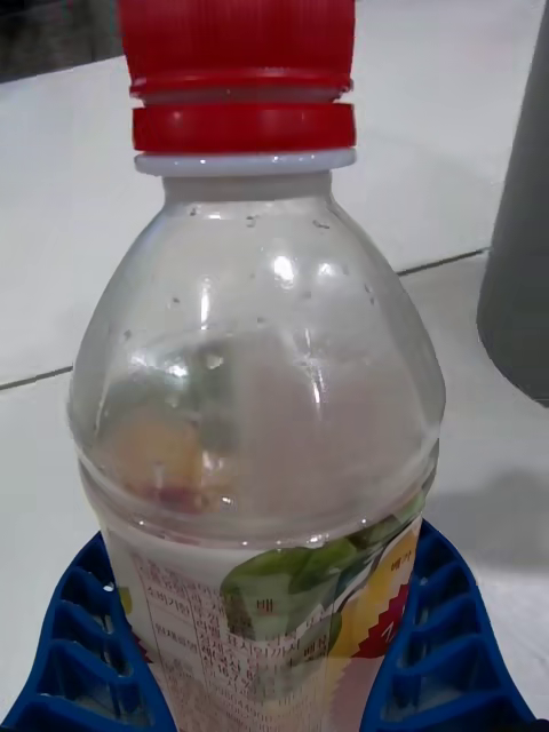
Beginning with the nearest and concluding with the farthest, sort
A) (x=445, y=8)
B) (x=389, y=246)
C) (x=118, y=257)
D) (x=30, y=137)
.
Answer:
(x=389, y=246) → (x=118, y=257) → (x=30, y=137) → (x=445, y=8)

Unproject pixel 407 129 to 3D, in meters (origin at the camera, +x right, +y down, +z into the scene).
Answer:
(0.142, -0.252, 0.471)

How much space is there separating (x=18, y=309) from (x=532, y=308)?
38.0cm

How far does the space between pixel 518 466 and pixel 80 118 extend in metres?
0.629

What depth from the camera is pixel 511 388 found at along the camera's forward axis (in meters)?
0.284

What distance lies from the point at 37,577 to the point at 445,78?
63.1cm

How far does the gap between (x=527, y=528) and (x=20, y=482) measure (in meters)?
0.300

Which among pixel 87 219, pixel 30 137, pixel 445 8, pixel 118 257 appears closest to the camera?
pixel 118 257

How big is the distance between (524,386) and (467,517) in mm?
93

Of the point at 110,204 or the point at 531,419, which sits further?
the point at 110,204

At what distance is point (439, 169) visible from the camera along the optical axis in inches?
16.70

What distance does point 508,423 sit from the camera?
0.271 m

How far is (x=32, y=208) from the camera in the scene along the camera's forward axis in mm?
465

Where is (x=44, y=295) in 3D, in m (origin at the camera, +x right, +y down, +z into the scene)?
(-0.197, -0.063, 0.385)

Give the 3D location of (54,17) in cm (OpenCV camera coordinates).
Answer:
(-144.3, -231.7, 294.4)

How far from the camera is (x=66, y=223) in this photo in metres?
0.442

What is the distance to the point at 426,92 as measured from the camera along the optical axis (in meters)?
0.512

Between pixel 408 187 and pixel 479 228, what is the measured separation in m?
0.082

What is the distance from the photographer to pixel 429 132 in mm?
463

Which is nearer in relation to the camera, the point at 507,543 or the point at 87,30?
the point at 507,543

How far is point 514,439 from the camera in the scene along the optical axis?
0.869ft

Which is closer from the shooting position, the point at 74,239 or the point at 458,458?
the point at 458,458

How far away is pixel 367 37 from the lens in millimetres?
618
